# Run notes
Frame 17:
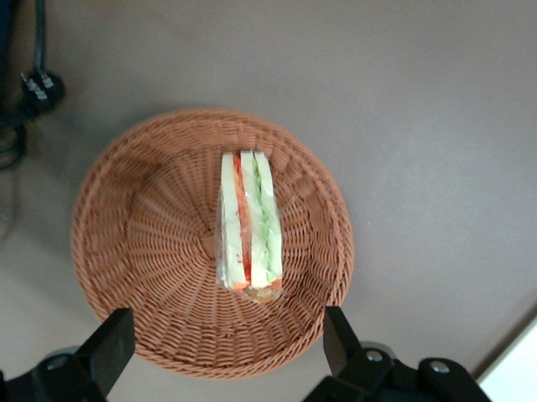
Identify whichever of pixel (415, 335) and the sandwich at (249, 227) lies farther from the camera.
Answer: pixel (415, 335)
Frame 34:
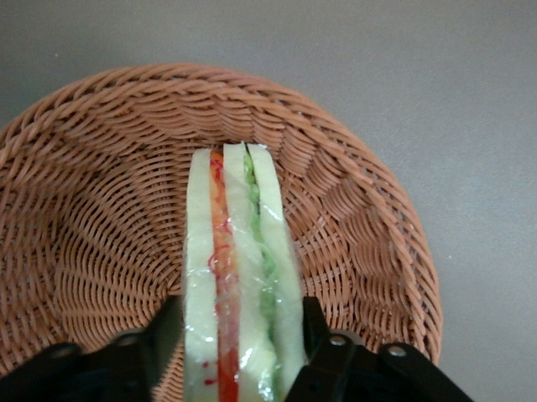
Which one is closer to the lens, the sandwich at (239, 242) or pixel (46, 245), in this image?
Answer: the sandwich at (239, 242)
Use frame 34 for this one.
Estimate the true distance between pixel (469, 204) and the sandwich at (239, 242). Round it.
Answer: 16 cm
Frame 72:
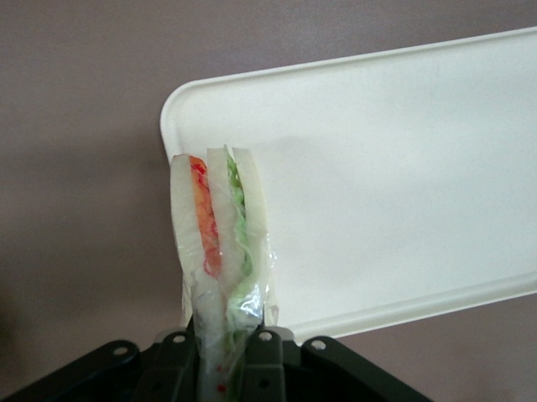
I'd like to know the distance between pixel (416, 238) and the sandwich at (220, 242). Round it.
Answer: 26 cm
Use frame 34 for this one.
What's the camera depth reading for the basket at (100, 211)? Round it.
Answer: 22 cm
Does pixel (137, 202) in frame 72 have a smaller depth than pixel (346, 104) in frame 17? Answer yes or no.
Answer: yes
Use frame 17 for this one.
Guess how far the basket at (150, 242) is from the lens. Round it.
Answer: 38 cm
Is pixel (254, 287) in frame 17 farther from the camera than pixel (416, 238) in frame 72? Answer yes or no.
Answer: no
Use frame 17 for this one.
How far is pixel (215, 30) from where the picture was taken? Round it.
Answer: 35 cm
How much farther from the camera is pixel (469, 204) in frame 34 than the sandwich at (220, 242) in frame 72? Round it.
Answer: 9 cm
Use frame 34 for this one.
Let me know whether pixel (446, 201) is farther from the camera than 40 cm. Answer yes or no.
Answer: no
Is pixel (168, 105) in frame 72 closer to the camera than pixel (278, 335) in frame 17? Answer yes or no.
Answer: yes
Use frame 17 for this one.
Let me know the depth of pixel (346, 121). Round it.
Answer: 36 cm
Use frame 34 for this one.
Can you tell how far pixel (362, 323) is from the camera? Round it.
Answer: 21 cm
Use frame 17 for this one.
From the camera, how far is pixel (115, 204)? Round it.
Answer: 36 cm
